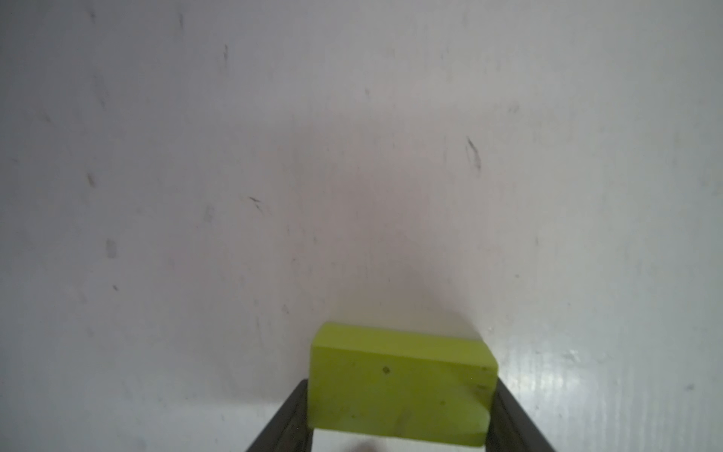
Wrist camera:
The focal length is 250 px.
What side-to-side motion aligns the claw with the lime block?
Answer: 0.5 cm right
